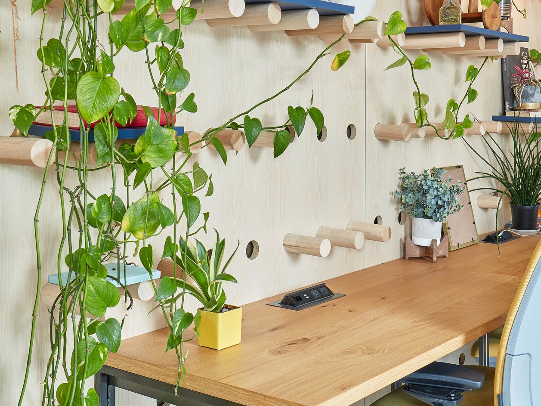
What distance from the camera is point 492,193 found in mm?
3169

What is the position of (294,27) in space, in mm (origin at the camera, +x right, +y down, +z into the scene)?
(58, -422, 1814)

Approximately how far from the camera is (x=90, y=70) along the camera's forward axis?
1.30 m

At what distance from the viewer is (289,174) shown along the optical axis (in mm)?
2177

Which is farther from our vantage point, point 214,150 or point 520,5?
point 520,5

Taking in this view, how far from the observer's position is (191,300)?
1.91 m

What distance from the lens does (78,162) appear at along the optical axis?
4.80 ft

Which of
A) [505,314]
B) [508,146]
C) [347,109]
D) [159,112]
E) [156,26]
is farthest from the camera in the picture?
[508,146]

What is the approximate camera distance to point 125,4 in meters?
1.61

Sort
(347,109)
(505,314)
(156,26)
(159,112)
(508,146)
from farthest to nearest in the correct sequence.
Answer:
(508,146) > (347,109) > (505,314) > (159,112) > (156,26)

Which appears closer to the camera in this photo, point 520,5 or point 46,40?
point 46,40

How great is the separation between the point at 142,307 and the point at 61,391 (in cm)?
55

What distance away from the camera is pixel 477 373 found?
5.55ft

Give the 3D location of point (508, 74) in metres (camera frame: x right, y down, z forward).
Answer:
(1.04, -0.56, 3.21)

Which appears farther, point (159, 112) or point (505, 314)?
point (505, 314)

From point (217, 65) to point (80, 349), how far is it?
35.2 inches

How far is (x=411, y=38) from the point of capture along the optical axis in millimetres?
2482

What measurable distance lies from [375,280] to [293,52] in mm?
728

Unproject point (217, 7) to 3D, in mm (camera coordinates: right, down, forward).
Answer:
(-110, -414, 1613)

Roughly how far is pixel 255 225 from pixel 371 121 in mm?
627

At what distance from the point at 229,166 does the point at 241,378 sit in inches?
25.9

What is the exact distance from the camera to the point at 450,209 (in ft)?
8.26

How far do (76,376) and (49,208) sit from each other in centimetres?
49
